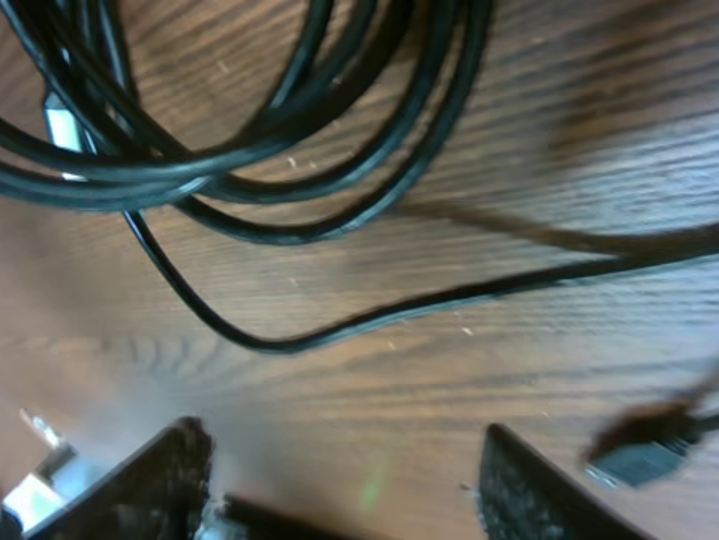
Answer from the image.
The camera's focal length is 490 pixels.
The surface at column 529, row 152 sits 107 mm from the camera.
A string stretched from the surface at column 298, row 473 to the surface at column 375, row 441 would measure 101 mm.
The surface at column 105, row 461 sits 606 mm from the camera.
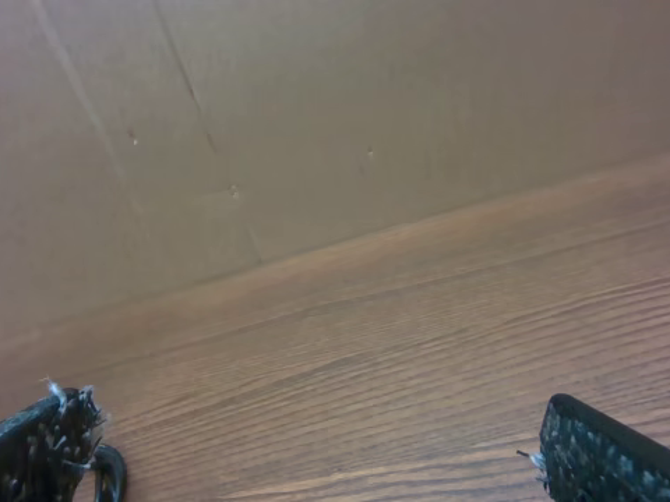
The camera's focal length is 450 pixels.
The surface at column 99, row 71 sits 552 mm from the camera.
A string stretched from the surface at column 577, row 455 to the surface at column 247, row 113 would measure 557 mm.
The surface at column 247, row 113 sits 574 mm from the camera.
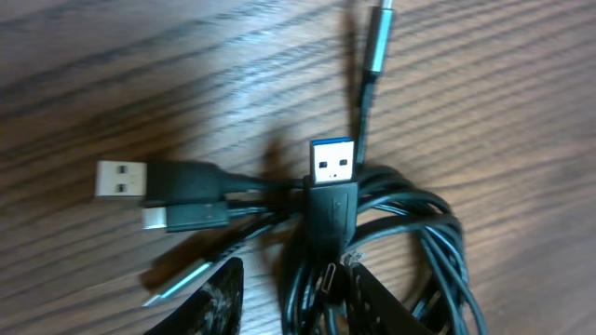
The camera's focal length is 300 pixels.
The surface at column 481, row 281 sits 194 mm from the camera.
A string stretched from the surface at column 579, row 251 to the surface at column 373, row 148 would measure 212 mm.
The surface at column 265, row 272 sits 136 mm from the camera.
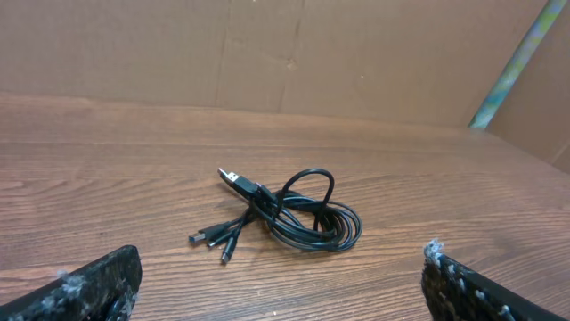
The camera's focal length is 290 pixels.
The surface at column 237, row 274 sits 282 mm from the camera.
A string stretched from the surface at column 109, row 190 to the surface at column 235, row 86 would measure 343 mm.
The surface at column 109, row 38 sits 482 mm from the camera.
